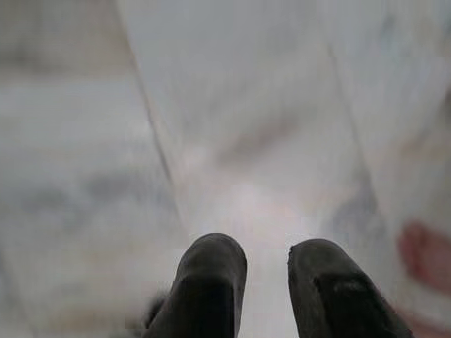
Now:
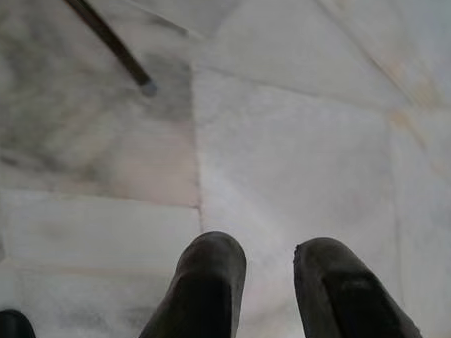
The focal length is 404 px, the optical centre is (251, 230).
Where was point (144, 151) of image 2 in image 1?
[65, 26]
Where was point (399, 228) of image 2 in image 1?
[330, 46]
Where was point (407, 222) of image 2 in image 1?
[336, 38]
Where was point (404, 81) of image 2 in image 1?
out of view
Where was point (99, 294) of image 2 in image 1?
[55, 171]
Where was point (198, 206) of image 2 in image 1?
[130, 67]
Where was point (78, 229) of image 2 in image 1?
[20, 114]
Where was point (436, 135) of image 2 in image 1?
out of view
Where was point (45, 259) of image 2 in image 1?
out of view
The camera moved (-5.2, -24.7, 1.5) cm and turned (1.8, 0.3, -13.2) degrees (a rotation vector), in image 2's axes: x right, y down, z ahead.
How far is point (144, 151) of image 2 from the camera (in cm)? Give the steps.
Same point in image 1: (65, 26)
Lens distortion: small
Without the rotation = (65, 26) rotated by (-1.8, -0.3, 13.2) degrees = (115, 5)
Disparity in y = 5 - 151 = -146 px
Pixels from centre = 5 - 230 = -225 px
Depth = (focal length · move down - pixels from centre · move ahead) / disparity = (404 · (-24.7) - (-225) · 1.5) / (-146) = (-9978.8 - (-337.5)) / (-146) = -9641.3 / (-146) = 66.0 cm
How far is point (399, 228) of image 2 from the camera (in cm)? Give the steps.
Same point in image 1: (330, 46)
Lens distortion: small
Without the rotation = (330, 46) rotated by (-1.8, -0.3, 13.2) degrees = (365, 83)
Disparity in y = 83 - 228 = -145 px
Pixels from centre = 83 - 230 = -147 px
Depth = (focal length · move down - pixels from centre · move ahead) / disparity = (404 · (-24.7) - (-147) · 1.5) / (-145) = (-9978.8 - (-220.5)) / (-145) = -9758.3 / (-145) = 67.3 cm
